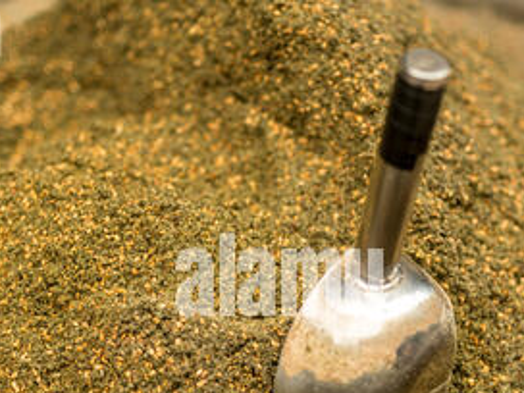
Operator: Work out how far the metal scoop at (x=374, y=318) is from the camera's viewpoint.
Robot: approx. 63 centimetres
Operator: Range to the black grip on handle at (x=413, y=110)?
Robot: approx. 54 centimetres
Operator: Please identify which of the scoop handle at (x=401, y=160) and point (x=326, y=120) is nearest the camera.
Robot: the scoop handle at (x=401, y=160)
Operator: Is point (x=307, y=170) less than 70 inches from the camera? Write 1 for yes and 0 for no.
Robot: 1
